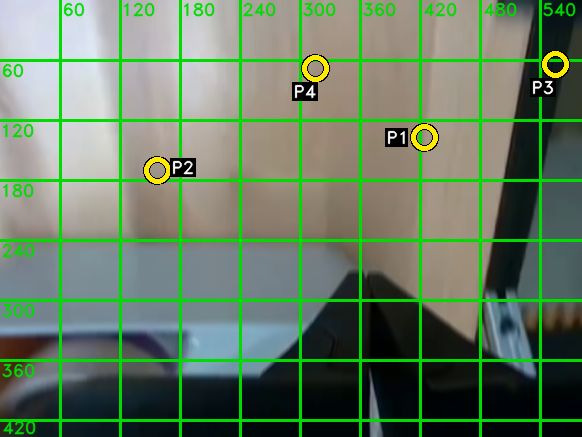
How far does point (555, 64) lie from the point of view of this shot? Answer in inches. Roughly 7 inches from the viewpoint.
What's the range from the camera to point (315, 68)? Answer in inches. 7 inches or so.
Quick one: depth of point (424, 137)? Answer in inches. That's 8 inches.
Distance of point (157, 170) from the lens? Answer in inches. Looks like 8 inches.
